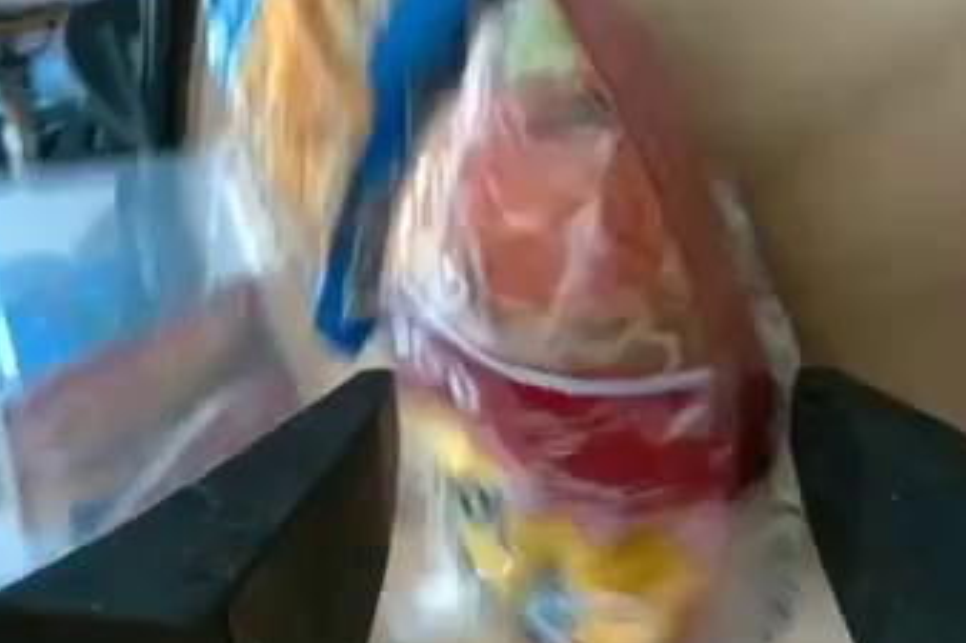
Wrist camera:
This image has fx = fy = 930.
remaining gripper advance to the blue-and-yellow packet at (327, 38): 90 mm.
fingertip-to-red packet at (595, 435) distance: 7 mm.
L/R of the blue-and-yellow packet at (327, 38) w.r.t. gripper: Left.
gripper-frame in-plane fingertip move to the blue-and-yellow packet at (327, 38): Left: 48 mm; up: 29 mm.
